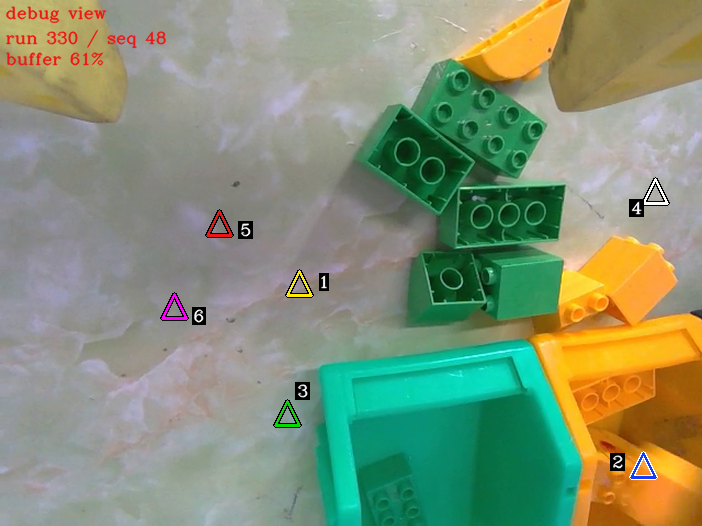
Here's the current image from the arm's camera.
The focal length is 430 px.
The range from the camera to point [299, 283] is 23.1 cm.
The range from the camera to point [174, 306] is 21.9 cm.
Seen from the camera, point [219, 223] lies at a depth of 21.2 cm.
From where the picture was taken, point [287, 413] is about 25.3 cm away.
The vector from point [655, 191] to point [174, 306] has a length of 29.8 cm.
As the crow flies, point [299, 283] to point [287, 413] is 8.2 cm.
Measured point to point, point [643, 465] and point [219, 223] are 30.5 cm apart.
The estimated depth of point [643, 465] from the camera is 27.6 cm.
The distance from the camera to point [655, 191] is 27.0 cm.
